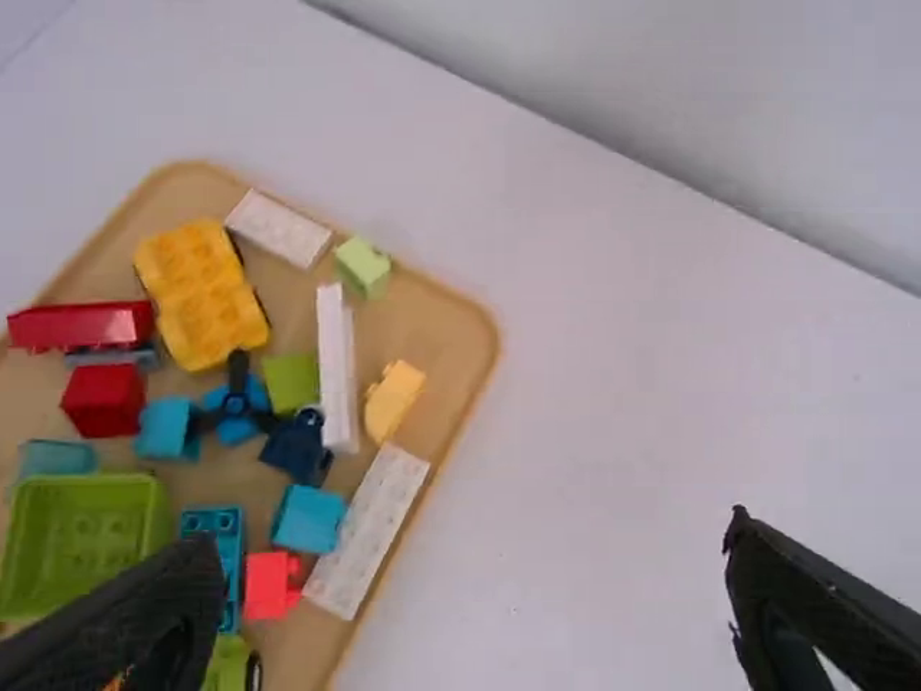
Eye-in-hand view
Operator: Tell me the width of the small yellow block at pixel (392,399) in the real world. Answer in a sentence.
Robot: I'd put it at 2.7 centimetres.
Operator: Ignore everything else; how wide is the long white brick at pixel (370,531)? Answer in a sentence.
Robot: It measures about 3.0 centimetres.
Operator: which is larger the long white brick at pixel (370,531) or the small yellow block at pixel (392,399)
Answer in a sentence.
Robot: The long white brick is the bigger object.
